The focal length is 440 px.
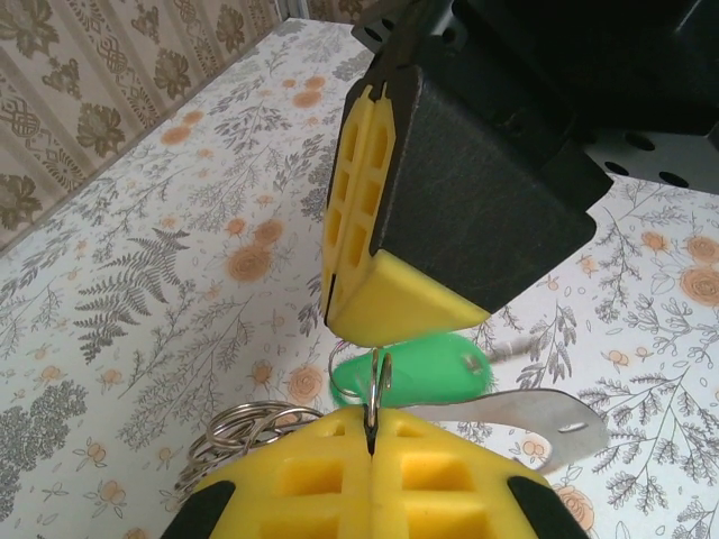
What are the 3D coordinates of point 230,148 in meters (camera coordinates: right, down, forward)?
(-0.166, -0.152, 0.547)

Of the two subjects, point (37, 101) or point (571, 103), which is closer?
point (571, 103)

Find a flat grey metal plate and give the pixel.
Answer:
(539, 418)

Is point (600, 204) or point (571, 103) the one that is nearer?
point (571, 103)

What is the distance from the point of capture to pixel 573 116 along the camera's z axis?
0.323ft

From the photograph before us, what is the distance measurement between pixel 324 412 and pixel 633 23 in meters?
0.308

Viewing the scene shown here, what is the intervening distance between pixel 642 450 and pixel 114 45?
0.703 m

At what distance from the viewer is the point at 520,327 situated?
1.159 ft

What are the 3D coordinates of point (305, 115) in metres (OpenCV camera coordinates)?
(-0.077, -0.204, 0.573)

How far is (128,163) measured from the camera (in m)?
0.556

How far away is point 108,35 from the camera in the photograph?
546 millimetres

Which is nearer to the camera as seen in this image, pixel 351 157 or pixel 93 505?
pixel 351 157

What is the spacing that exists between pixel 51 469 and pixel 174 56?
560 millimetres

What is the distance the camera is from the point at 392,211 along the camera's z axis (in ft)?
0.292

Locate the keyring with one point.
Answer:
[378, 387]

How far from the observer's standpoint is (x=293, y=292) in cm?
40.1

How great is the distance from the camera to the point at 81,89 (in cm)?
53.7

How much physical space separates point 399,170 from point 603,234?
0.380m

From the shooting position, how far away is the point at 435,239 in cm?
9.4
